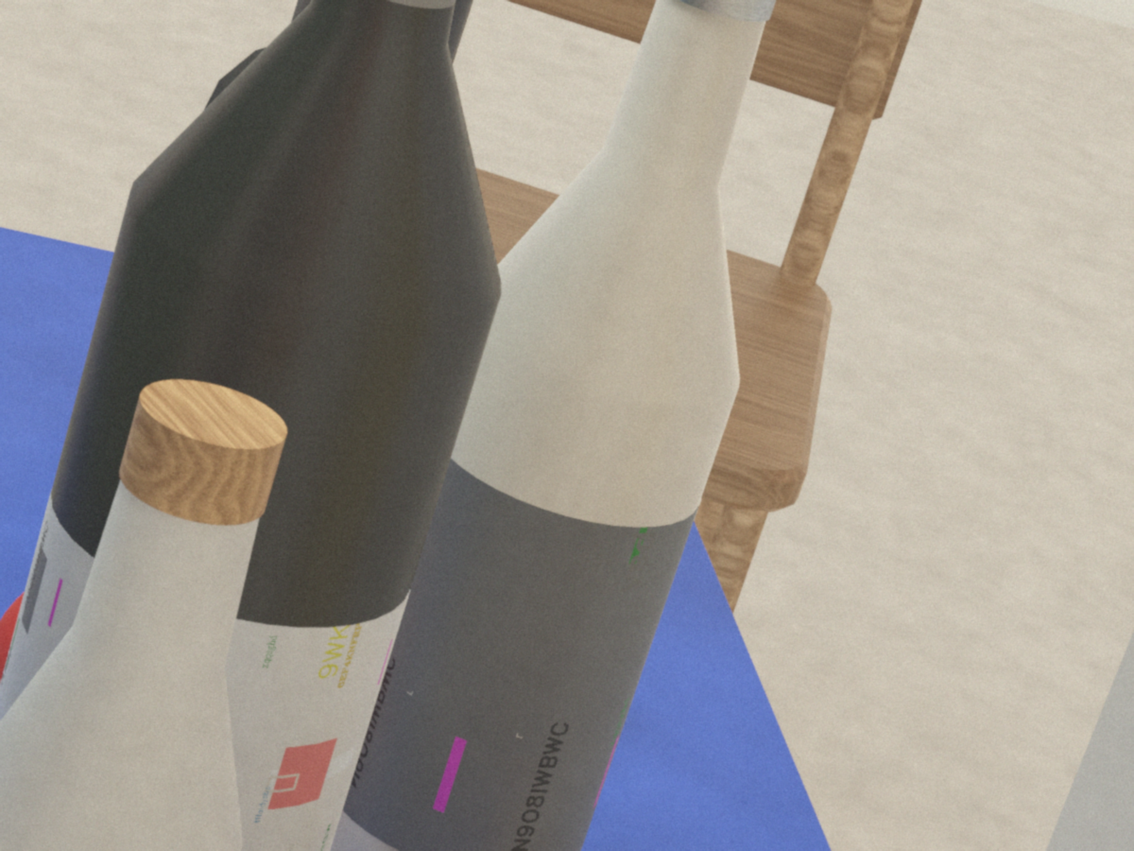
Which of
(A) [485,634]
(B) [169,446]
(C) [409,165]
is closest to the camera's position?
(B) [169,446]

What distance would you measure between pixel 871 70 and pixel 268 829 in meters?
1.670

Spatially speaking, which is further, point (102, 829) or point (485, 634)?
point (485, 634)

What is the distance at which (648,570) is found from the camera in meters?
0.911

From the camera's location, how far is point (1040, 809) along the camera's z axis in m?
2.880

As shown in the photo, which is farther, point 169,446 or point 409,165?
point 409,165

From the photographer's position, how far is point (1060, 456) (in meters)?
3.702

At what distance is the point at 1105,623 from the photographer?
10.832ft

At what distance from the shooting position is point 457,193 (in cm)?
76.3

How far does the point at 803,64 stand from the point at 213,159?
170.2cm

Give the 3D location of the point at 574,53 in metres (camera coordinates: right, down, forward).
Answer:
(0.010, -0.501, 4.597)

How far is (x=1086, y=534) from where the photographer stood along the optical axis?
11.504ft

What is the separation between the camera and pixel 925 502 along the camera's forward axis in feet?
11.338

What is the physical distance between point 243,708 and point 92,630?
0.102m

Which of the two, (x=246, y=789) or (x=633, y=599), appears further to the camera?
(x=633, y=599)

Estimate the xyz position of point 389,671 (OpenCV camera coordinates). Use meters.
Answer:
(-0.048, 0.067, 0.927)

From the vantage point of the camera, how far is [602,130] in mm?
4307

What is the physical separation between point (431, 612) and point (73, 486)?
15.5 cm

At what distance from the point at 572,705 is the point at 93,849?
25.5 centimetres

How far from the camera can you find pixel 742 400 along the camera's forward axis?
2217 millimetres

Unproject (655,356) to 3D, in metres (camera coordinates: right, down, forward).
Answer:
(0.023, -0.018, 0.882)

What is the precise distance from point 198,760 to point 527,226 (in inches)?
68.24

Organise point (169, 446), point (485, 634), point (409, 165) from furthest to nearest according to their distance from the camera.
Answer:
1. point (485, 634)
2. point (409, 165)
3. point (169, 446)
